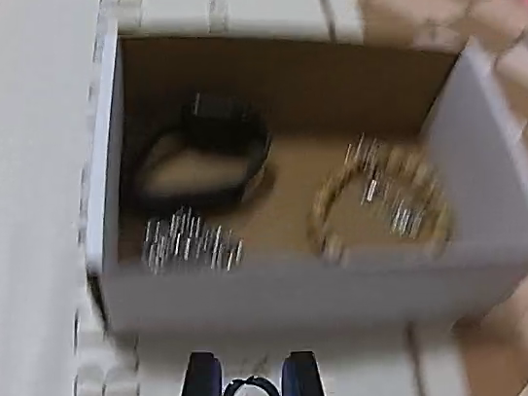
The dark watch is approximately 6.9cm in width.
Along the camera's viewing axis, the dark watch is 28.8cm out.
